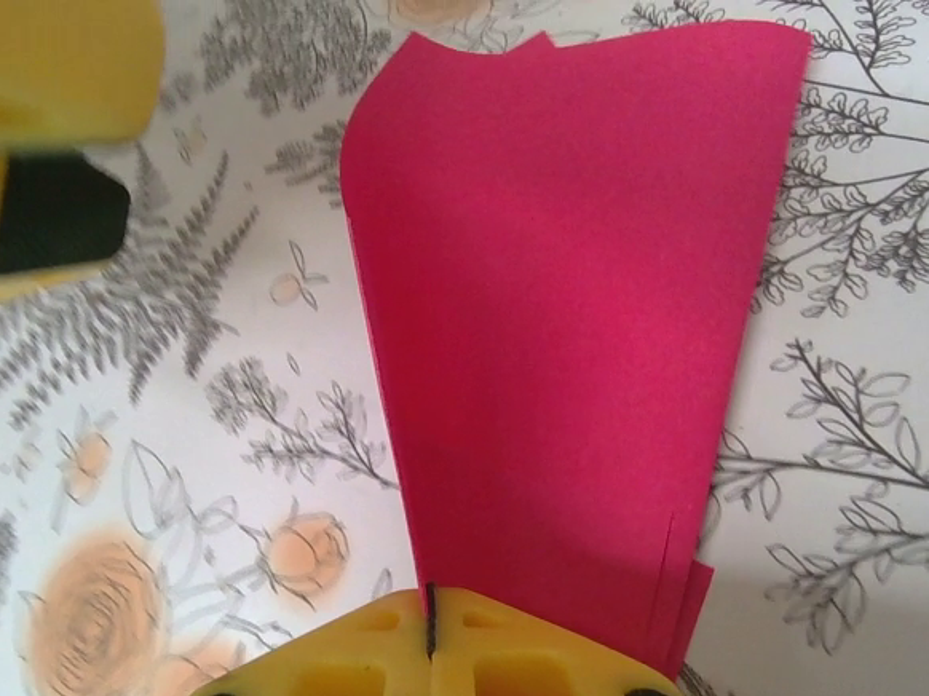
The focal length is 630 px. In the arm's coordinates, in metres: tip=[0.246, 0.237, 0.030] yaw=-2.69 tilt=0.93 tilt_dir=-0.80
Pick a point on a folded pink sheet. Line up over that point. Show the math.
Folded pink sheet: pixel (578, 320)
Where the gripper would land: (472, 626)
Offset right in the image ≈ 0.026 m
Offset up in the image ≈ 0.053 m
Image right, in the arm's axes = (cos(yaw), sin(yaw)) = (cos(-2.69), sin(-2.69)) = (-0.900, -0.436)
Image up, in the arm's axes = (-sin(yaw), cos(yaw)) = (0.436, -0.900)
Move = offset right · image right + offset up · image up = 0.026 · (-0.900, -0.436) + 0.053 · (0.436, -0.900) = (0.000, -0.059) m
Target = tip + move = (0.246, 0.237) + (0.000, -0.059) = (0.246, 0.178) m
Length of the move = √(0.000² + (-0.059)²) = 0.059 m
Lined up before moving (within 0.02 m)? 0.059 ≥ 0.02, so no
